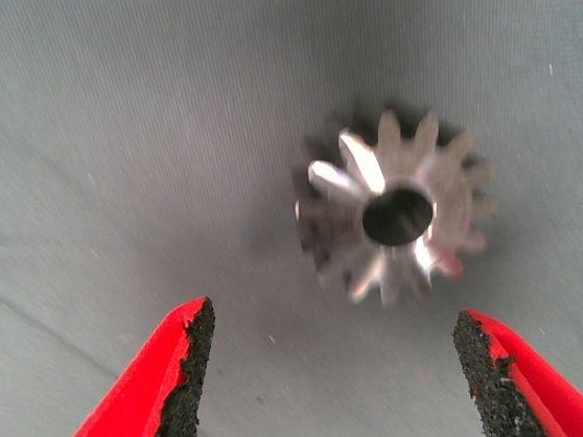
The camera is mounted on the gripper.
Operator: how about point 425,233, is it farther than 74 mm from the camera
Robot: Yes.
Operator: From where the camera sits, does point 167,432 lie nearer than point 24,106?
Robot: Yes.
Operator: Estimate the camera's range to point 171,115. Give it in mm. Reply in plain English.
Robot: The estimated depth of point 171,115 from the camera is 93 mm.
Operator: Is point 334,21 less than 40 mm out from the lens?
Robot: No.
Operator: What's the camera's distance to point 398,72? Give it in mm. Reply in plain English.
Robot: The range from the camera to point 398,72 is 92 mm.
Operator: Where along the depth axis is point 581,256, counting from the camera? Give it in mm. Reply in plain English.
Robot: The distance between the lens and point 581,256 is 115 mm.
Operator: Let me check the distance from point 581,256 to point 24,106. Give it in mm. Reply in plain English.
Robot: The 3D distance between point 581,256 and point 24,106 comes to 150 mm.
Operator: What distance is there between point 167,432 and point 425,233? Give it in mm. Reply in plain English.
Robot: Taking depth into account, point 167,432 and point 425,233 are 75 mm apart.
